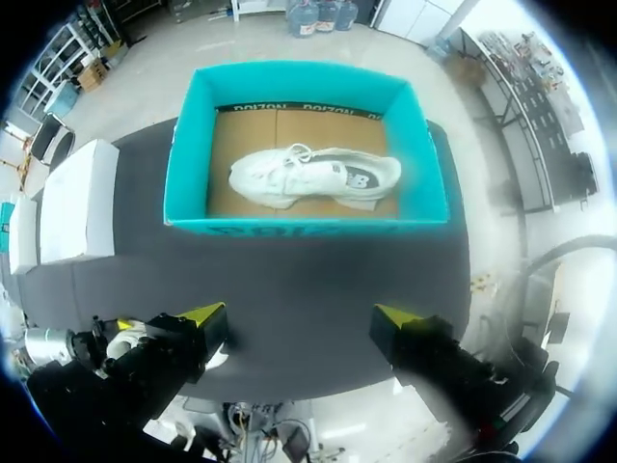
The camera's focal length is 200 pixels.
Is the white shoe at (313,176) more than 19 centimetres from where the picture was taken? Yes.
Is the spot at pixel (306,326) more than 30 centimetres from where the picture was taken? Yes.
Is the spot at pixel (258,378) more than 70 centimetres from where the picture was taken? No.
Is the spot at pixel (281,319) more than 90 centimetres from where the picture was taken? No.
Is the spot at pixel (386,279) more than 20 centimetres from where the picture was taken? Yes.
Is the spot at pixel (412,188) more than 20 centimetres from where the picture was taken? Yes.
